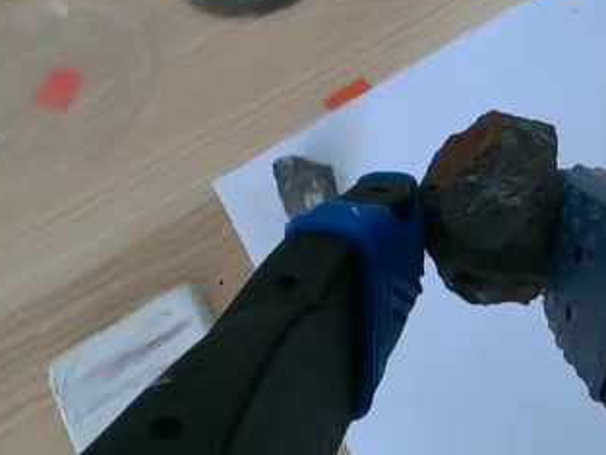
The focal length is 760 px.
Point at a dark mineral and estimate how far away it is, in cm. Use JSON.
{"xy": [492, 186], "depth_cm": 12.6}
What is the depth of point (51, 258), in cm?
31.4
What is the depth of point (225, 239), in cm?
30.6
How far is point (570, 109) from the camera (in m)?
0.306
